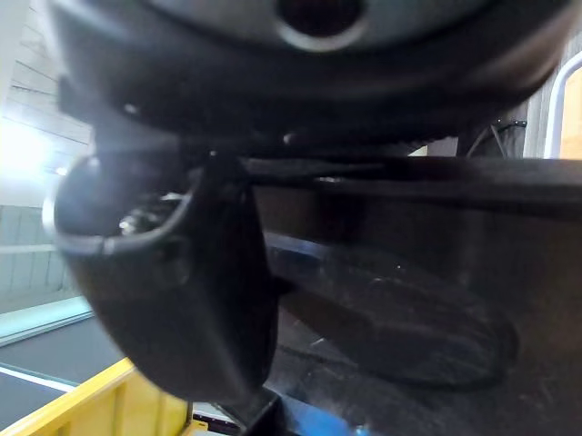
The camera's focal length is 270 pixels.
Q1. depth from camera for the surface at (556,292)
A1. Around 6.6cm.

Q2. how far is it the surface at (105,327) to the surface at (185,172)
A2. Around 3.9cm.

Q3. So how far away from us is the surface at (520,385) in this picture?
A3. Around 7.6cm.

